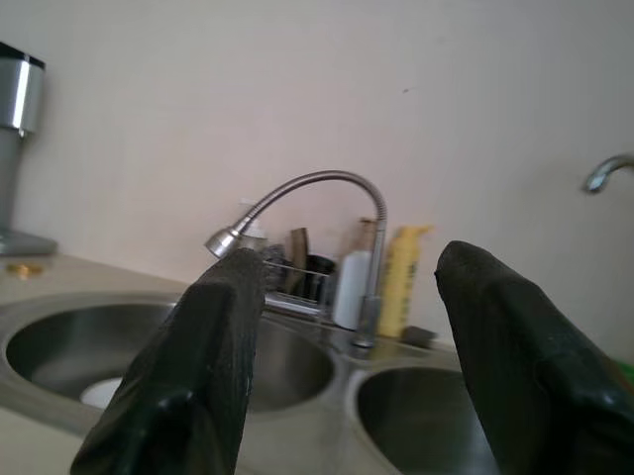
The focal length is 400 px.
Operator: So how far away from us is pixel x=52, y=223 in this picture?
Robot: around 874 mm
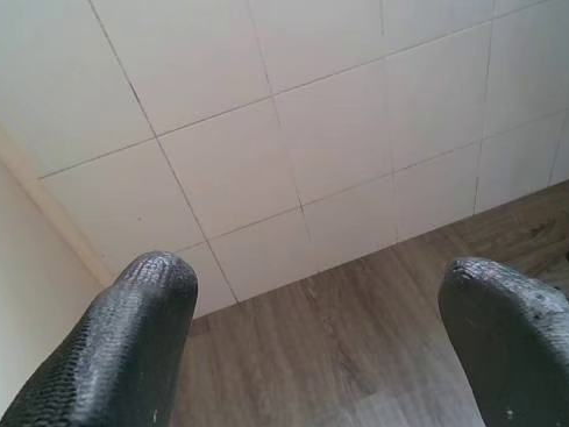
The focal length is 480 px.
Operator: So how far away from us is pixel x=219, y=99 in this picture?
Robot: around 750 mm
